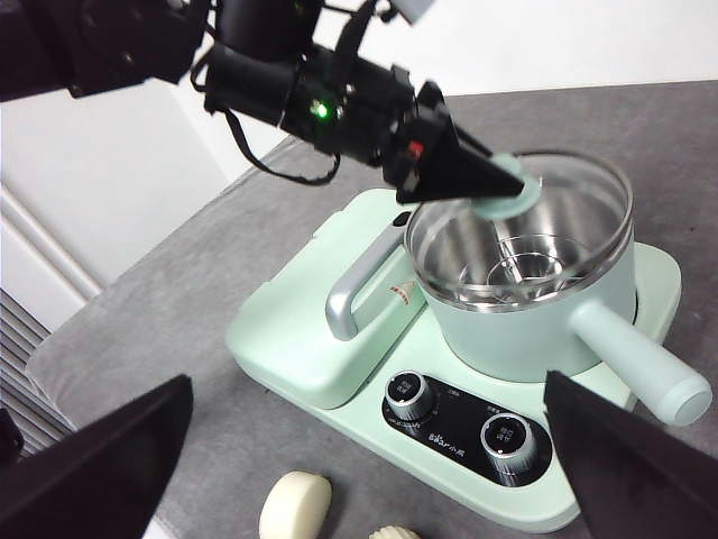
- Which way is the pot at pixel (505, 316), left or right of the gripper jaws?
(A) left
(B) right
- (B)
- Would a 30 cm advance of the TCP along its approach vector fall short of the pot at pixel (505, 316)?
(A) Yes
(B) No
- (B)
